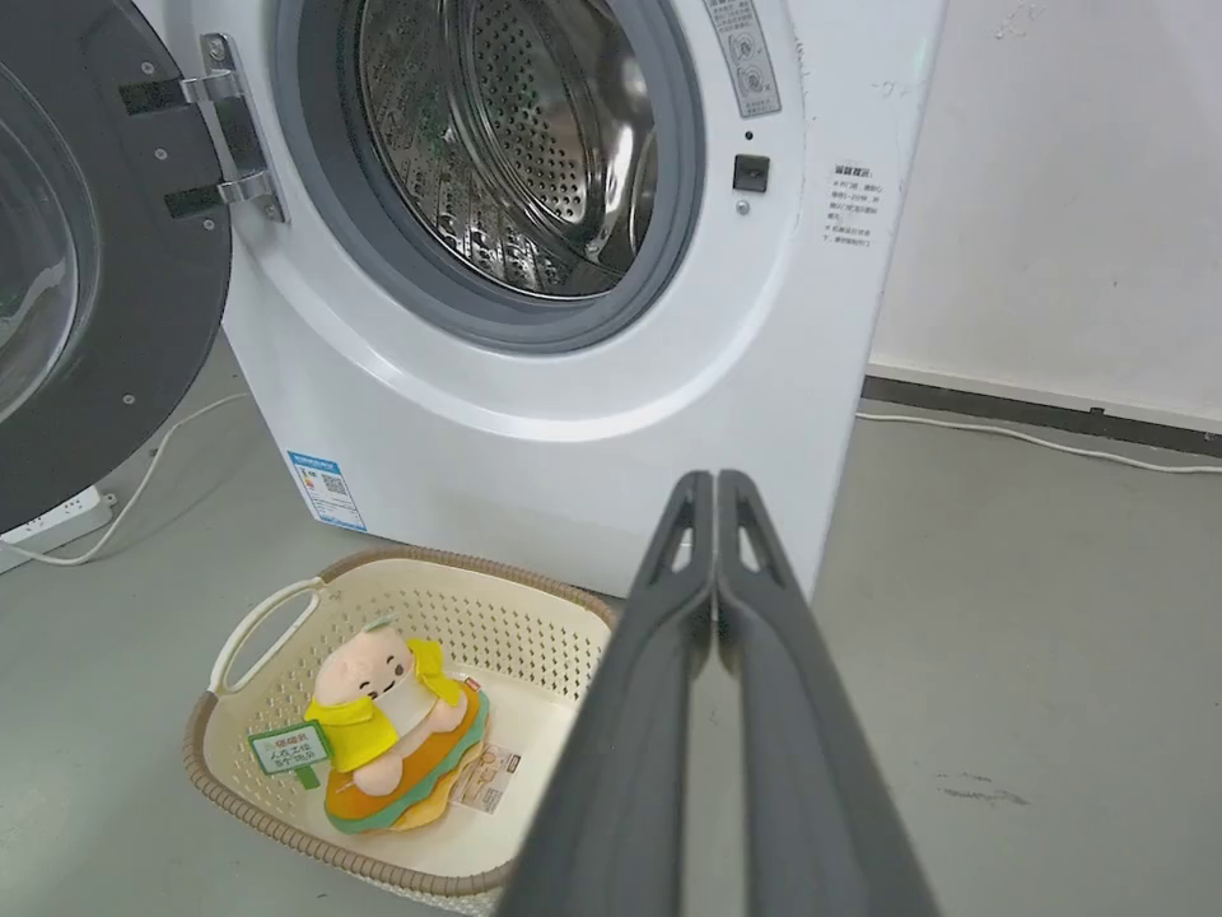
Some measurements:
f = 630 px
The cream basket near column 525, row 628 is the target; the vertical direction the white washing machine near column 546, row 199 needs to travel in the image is down.
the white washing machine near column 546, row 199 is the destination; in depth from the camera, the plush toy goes farther
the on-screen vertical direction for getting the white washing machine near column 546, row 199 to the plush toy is down
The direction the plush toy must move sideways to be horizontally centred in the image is right.
